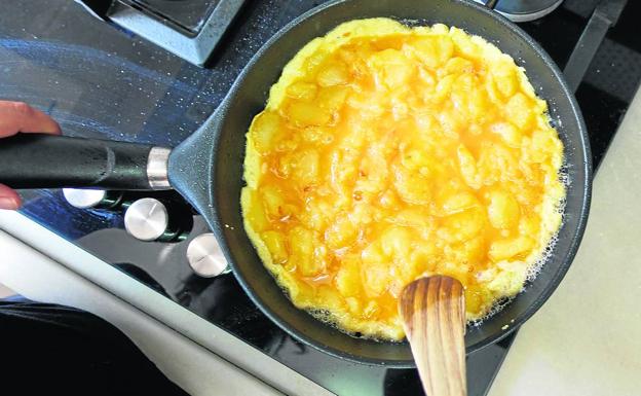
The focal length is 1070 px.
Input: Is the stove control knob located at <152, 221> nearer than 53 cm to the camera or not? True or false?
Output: False
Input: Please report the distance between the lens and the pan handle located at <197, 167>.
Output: Roughly 76.8 cm
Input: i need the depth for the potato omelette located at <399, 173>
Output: Roughly 80.2 cm
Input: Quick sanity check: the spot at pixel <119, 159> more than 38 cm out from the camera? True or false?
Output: True
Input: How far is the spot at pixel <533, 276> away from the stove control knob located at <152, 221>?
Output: Roughly 30.7 cm
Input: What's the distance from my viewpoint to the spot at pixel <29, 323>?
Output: Roughly 86.6 cm
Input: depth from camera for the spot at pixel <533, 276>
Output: Roughly 80.0 cm
